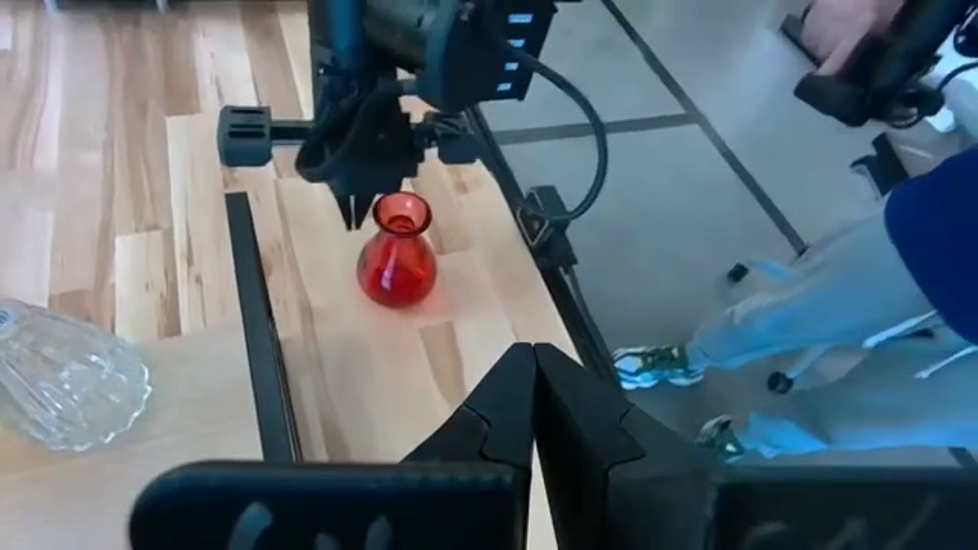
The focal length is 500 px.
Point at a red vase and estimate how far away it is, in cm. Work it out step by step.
Location: (395, 266)
Edges: (362, 249), (431, 249)
Span in the image = 431 - 362 = 69 px
Actual span ≈ 5.8 cm
Depth = focal length * actual span / span in the image = 500 * 5.8 / 69 = 42.0 cm
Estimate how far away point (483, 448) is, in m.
0.06
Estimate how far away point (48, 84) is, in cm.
48.6
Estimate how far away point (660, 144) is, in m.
2.06
